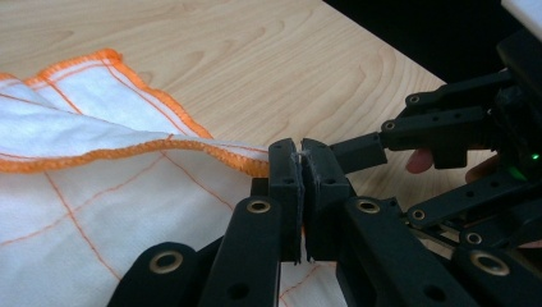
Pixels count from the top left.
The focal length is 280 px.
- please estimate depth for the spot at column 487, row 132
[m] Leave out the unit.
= 0.142
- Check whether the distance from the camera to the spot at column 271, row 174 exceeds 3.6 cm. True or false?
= True.
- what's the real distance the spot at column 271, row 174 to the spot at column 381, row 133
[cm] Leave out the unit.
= 10.8
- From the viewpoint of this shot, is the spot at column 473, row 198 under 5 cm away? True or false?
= False.
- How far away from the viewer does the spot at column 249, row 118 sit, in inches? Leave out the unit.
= 8.0
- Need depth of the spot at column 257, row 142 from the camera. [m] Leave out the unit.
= 0.191
